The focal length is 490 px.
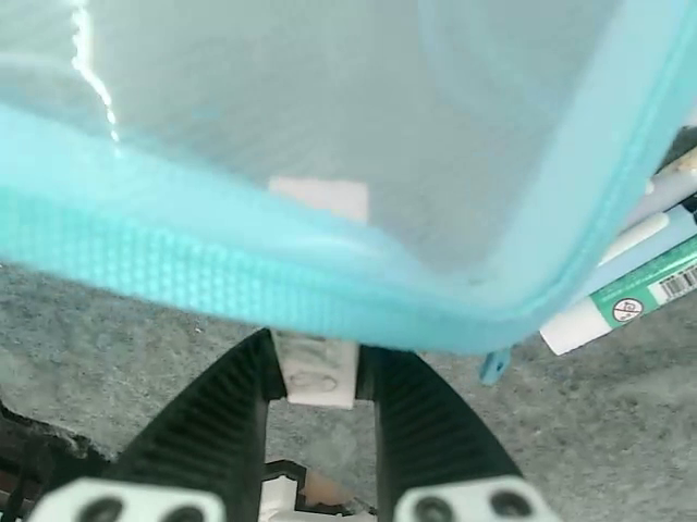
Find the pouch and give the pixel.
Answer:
(328, 121)

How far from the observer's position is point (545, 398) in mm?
224

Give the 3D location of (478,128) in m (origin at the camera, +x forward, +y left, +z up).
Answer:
(0.146, -0.036, 0.040)

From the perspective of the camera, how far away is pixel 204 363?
219mm

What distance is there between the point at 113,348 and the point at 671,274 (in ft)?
0.725

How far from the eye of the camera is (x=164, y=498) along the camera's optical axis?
7.9cm

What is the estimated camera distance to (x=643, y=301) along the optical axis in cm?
17.3

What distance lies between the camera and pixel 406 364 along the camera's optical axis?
124mm

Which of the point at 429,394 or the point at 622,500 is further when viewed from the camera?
the point at 622,500

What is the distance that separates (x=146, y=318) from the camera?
0.673 feet

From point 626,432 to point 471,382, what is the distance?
8.4cm

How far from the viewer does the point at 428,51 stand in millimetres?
140

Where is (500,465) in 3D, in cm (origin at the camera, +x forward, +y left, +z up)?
(9.1, -2.6, -3.8)

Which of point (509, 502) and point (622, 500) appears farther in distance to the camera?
point (622, 500)

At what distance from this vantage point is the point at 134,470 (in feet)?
0.280

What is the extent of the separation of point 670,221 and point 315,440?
0.182 m

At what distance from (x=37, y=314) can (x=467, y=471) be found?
0.634 ft

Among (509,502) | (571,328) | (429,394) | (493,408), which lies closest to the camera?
(509,502)
